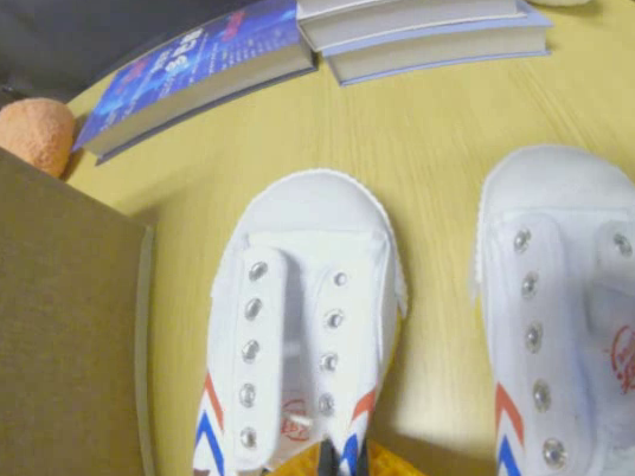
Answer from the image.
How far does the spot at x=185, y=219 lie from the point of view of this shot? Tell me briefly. The spot at x=185, y=219 sits about 274 millimeters away.
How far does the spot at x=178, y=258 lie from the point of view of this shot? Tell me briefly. The spot at x=178, y=258 sits about 260 millimeters away.
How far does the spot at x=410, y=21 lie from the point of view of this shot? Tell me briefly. The spot at x=410, y=21 sits about 231 millimeters away.
